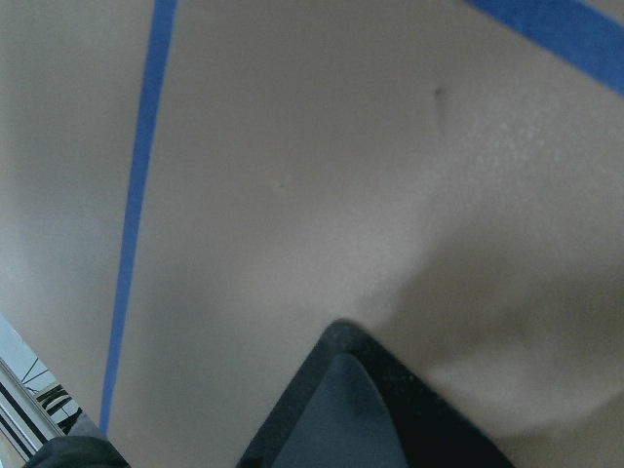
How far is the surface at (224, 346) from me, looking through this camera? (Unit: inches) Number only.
8.5
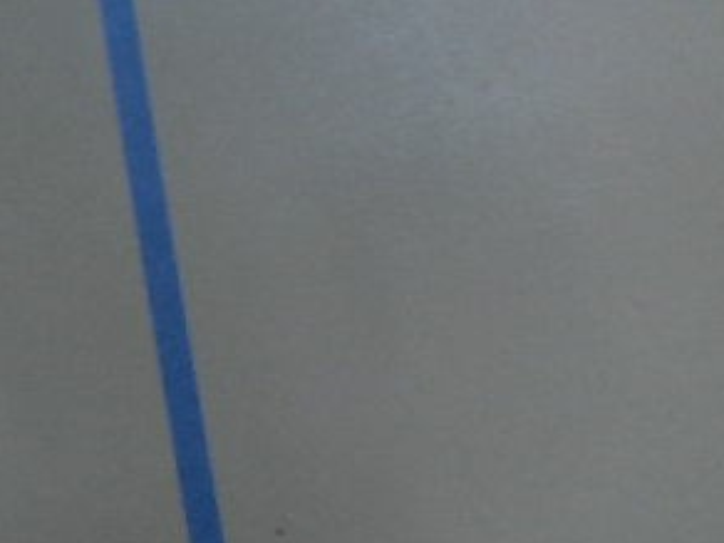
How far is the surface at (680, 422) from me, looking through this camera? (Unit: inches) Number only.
12.6
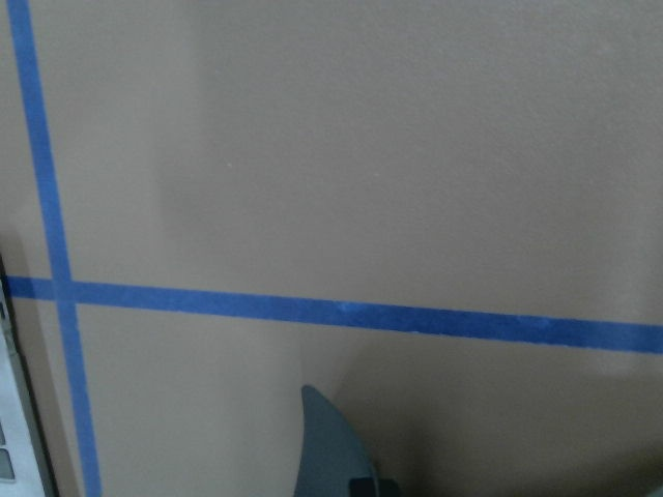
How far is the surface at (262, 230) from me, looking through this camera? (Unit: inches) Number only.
7.1
